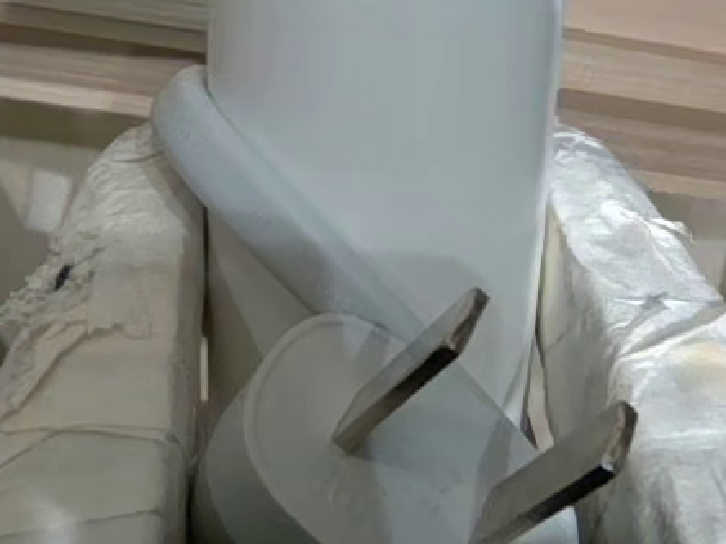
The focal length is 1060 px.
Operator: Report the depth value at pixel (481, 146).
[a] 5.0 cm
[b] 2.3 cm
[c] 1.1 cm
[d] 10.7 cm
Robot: d
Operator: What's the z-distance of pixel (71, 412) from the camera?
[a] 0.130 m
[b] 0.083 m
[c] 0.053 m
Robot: b
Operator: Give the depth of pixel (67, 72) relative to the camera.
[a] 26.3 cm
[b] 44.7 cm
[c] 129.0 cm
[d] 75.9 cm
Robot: a
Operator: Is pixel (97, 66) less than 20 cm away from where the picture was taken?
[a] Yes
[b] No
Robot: b
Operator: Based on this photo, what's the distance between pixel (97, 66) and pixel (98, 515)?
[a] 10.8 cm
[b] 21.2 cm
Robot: b
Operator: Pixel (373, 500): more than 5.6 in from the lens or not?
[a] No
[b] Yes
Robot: a
